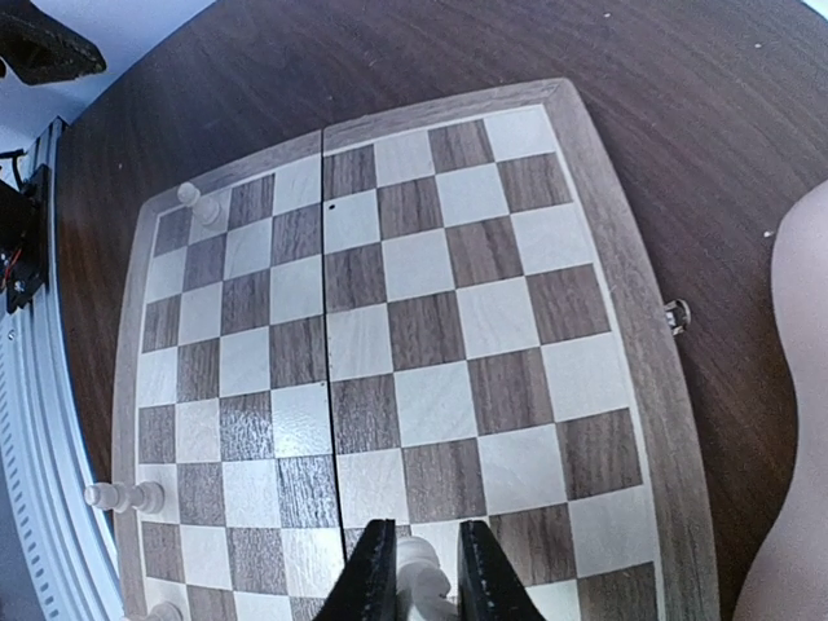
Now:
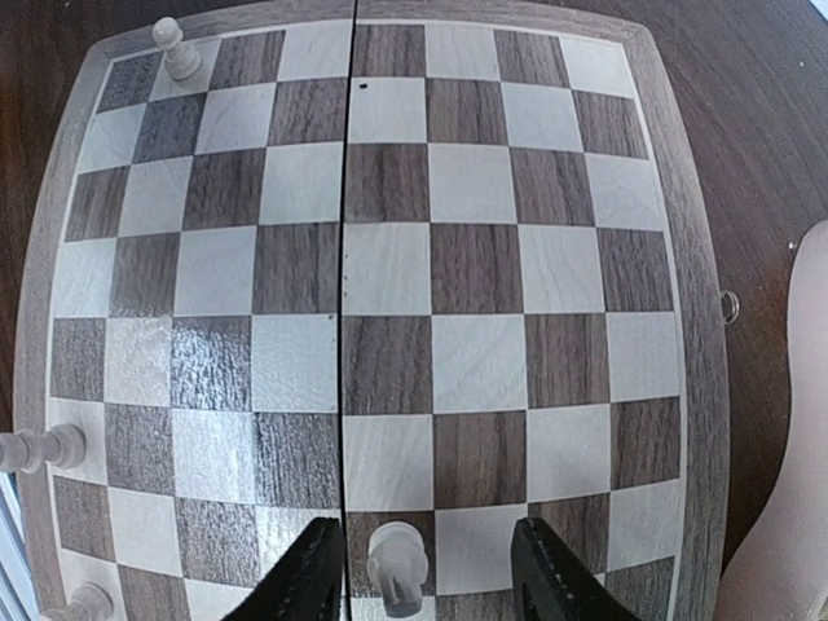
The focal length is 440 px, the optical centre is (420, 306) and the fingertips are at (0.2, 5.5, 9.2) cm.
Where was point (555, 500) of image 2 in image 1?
[514, 511]
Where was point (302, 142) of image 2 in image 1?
[293, 260]
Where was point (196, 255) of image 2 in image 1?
[231, 352]
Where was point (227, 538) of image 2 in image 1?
[262, 556]
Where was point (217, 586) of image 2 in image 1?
[257, 595]
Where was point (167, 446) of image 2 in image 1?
[220, 490]
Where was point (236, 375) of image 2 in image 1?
[263, 434]
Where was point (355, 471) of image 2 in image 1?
[348, 497]
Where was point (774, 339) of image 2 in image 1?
[760, 333]
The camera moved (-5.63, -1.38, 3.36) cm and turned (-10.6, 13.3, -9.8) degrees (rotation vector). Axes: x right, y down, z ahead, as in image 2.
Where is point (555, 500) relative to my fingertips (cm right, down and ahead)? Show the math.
Match in image 1: (514, 511)
Lens distortion: significant, but it mostly cancels in the depth
Without the rotation = (514, 511) rotated by (10.6, -13.3, 9.8) degrees = (381, 420)
Shift in x = 381 − 555 = -174 px
Pixels from centre = 381 − 420 = -39 px
Depth = (focal length × move right − pixels from centre × move ahead) / shift = (440 × (-5.63) − (-39) × 3.36) / (-174) = (-2477.2 − (-131.04)) / (-174) = -2346.16 / (-174) = 13.5 cm
Right of the camera ≈ 4.6 cm
Down from the camera ≈ 6.6 cm
Offset = (right, down, depth) − fingertips = (4.6, 6.6, 13.5) − (0.2, 5.5, 9.2) = (4.4, 1.1, 4.3) cm
Between the fingers? no
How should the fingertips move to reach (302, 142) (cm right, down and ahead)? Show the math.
Match in image 1: (293, 260)
Lens distortion: small
Without the rotation = (293, 260) rotated by (10.6, -13.3, 9.8) degrees = (183, 132)
Shift in x = 183 − 302 = -119 px
Pixels from centre = 183 − 420 = -237 px
Depth = (focal length × move right − pixels from centre × move ahead) / shift = (440 × (-5.63) − (-237) × 3.36) / (-119) = (-2477.2 − (-796.32)) / (-119) = -1680.88 / (-119) = 14.1 cm
Right of the camera ≈ -4.1 cm
Down from the camera ≈ -5.7 cm
Offset = (right, down, depth) − fingertips = (-4.1, -5.7, 14.1) − (0.2, 5.5, 9.2) = (-4.3, -11.2, 4.9) cm
Between the fingers? no
